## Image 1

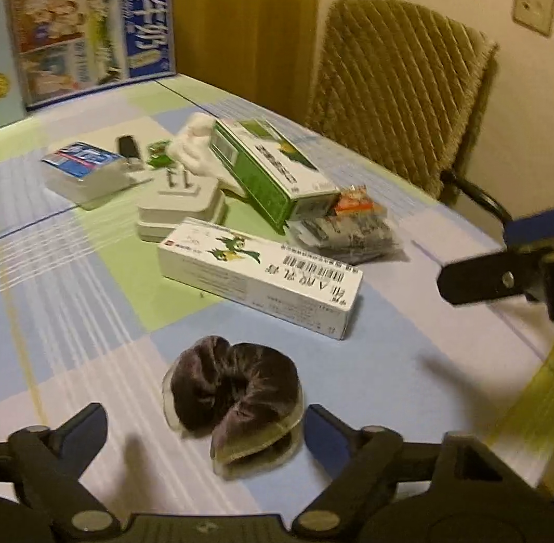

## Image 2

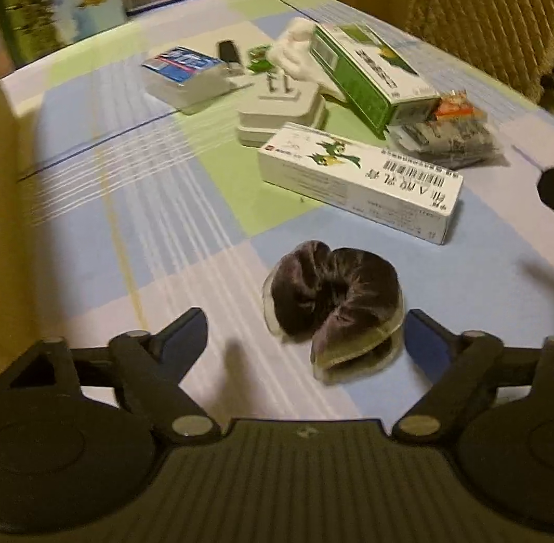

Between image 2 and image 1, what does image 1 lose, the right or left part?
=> Left
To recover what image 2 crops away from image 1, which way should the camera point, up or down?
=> Up
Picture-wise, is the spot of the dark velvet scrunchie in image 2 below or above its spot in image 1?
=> Above
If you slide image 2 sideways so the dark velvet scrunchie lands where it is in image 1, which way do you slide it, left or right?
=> Left
